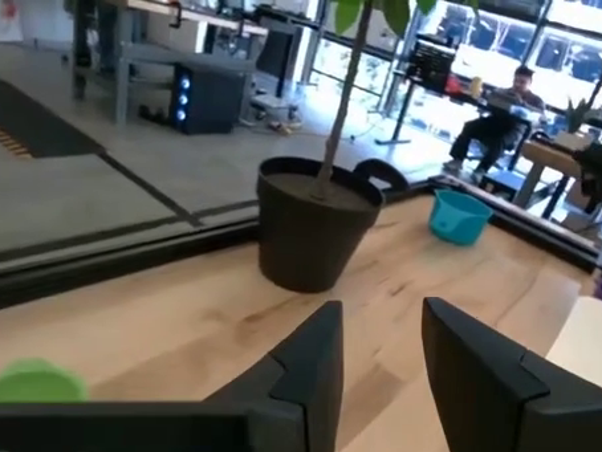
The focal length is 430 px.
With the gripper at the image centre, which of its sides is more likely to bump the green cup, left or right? left
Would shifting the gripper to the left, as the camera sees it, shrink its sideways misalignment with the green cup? yes
